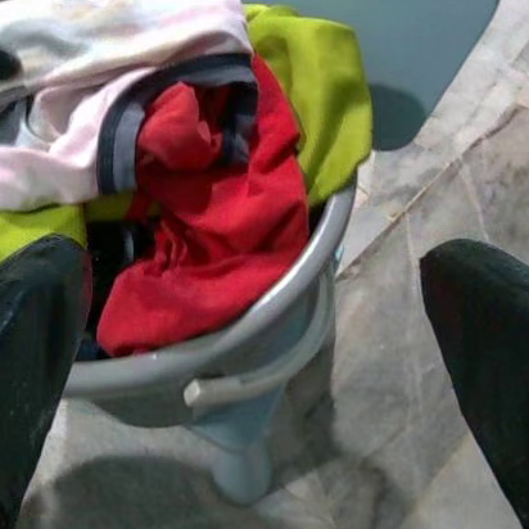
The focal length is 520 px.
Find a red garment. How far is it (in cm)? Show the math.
Pixel: (231, 233)
Opposite edges: (152, 199), (307, 232)
Span in the image = sqrt((307 - 152)**2 + (232 - 199)**2) = 158 px
Physical span ~ 9.1 cm
Distance = focal length * physical span / span in the image = 520 * 9.1 / 158 = 29.9 cm
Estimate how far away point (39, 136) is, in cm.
29.1
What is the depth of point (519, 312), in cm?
7.2
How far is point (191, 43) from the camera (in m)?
0.298
